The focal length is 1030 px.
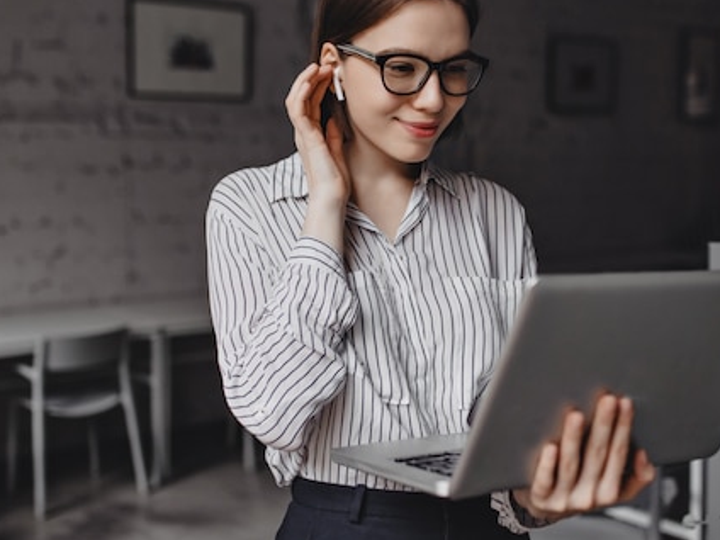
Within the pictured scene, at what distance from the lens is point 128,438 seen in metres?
5.33

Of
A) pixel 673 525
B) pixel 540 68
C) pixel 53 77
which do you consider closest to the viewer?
pixel 673 525

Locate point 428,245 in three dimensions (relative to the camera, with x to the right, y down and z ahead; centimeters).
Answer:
(8, -3, 123)

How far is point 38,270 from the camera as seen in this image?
5047 mm

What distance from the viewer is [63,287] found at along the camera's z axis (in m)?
5.12

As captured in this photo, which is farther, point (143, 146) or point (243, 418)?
point (143, 146)

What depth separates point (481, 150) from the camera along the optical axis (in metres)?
6.63

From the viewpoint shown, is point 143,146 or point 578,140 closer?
point 143,146

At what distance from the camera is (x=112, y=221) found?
524 centimetres

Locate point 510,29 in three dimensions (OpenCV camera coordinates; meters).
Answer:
(0.99, -1.58, 6.69)

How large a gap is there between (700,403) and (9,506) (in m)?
3.96

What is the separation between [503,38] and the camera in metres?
6.65

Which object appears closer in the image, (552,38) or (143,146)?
(143,146)

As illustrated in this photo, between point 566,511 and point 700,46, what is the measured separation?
7.18 meters

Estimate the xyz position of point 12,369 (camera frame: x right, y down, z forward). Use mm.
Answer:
(-1645, 471, 4936)

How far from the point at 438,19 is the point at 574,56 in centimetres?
617

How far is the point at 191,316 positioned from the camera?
4810 millimetres

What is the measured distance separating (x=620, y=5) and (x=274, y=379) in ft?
22.1

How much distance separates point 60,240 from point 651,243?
428 cm

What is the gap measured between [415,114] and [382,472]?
38 cm

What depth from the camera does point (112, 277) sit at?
5261 mm

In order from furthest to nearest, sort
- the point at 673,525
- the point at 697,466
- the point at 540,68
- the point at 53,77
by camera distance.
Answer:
the point at 540,68 → the point at 53,77 → the point at 673,525 → the point at 697,466

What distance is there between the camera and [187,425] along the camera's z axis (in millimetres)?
5597
